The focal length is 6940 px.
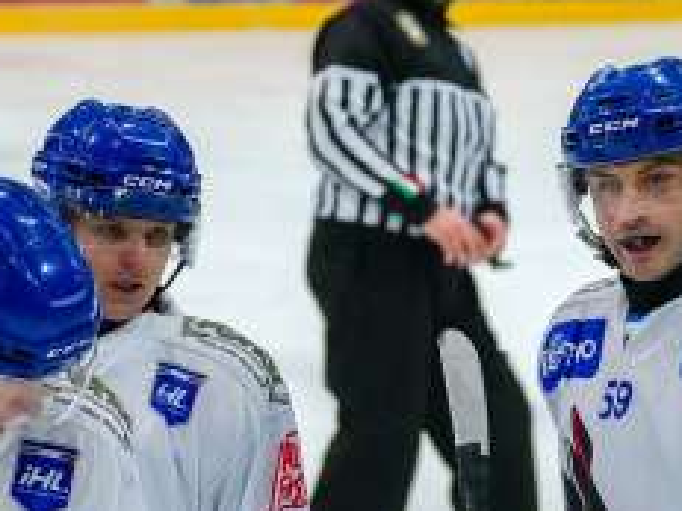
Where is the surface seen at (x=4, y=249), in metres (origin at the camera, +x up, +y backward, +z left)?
(0.01, -5.98, 0.29)

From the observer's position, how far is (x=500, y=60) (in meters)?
32.1

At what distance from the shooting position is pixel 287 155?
26115 mm

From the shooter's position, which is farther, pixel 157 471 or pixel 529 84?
pixel 529 84

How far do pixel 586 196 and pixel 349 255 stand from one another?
579cm

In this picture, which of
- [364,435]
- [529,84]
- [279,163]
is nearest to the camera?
[364,435]

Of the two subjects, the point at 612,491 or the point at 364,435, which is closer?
the point at 612,491

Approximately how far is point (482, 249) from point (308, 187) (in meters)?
11.7

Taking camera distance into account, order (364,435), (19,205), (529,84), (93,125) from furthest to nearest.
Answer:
1. (529,84)
2. (364,435)
3. (93,125)
4. (19,205)

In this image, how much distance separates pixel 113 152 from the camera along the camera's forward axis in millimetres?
7329

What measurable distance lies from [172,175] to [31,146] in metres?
18.2

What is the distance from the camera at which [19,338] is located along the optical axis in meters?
5.90

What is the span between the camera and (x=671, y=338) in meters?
6.88

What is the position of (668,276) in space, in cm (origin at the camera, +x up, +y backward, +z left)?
(-2, -696, -33)

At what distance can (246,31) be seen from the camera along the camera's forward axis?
34233 millimetres

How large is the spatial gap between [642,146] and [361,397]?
6.05 meters

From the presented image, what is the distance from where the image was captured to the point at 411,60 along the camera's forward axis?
13014 mm

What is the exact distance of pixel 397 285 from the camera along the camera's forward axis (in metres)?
13.0

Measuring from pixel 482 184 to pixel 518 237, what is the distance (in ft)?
32.4

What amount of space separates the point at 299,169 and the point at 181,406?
60.2 ft

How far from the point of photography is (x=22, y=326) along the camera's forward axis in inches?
232

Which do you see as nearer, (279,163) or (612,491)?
(612,491)

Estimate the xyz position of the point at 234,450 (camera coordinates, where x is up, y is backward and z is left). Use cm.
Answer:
(-20, -707, 11)
